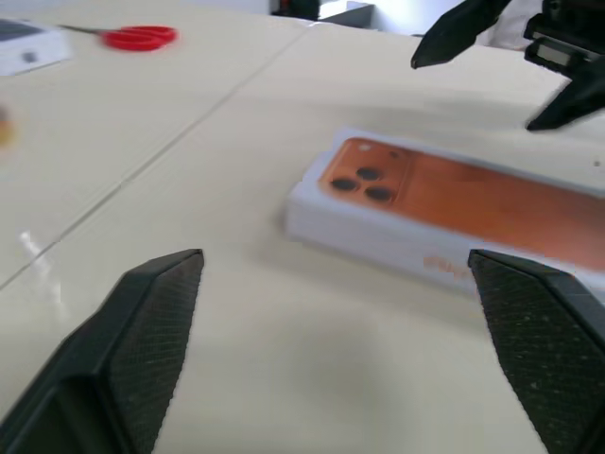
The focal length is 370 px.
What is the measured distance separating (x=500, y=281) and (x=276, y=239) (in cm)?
14.3

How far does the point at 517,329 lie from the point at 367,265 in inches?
4.92

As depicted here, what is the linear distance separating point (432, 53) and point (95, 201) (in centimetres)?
23.1

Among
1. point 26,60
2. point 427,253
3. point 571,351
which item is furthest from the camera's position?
point 26,60

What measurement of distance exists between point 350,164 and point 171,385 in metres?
0.187

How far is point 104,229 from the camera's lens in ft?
0.706

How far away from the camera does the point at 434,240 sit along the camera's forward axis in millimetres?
191

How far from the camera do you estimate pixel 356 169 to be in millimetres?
234

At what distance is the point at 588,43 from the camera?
0.699ft

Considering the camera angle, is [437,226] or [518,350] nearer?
[518,350]

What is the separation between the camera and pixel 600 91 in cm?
18.1

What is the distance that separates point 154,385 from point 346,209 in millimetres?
151

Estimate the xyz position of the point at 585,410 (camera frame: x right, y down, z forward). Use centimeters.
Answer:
(4.7, 3.0, 6.0)

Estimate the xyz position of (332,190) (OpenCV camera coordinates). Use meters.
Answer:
(0.017, -0.022, 0.216)

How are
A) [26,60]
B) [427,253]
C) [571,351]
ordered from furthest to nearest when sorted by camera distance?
[26,60] > [427,253] > [571,351]

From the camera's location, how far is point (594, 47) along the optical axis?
212 millimetres

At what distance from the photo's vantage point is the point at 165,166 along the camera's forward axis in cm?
26.8

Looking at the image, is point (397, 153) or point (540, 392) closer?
point (540, 392)

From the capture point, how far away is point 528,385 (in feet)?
0.244

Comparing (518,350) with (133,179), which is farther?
(133,179)

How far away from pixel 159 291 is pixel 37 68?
0.470 m

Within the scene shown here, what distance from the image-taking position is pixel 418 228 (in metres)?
0.196

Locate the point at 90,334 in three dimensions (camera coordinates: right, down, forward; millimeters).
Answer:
(-34, 17, 60)
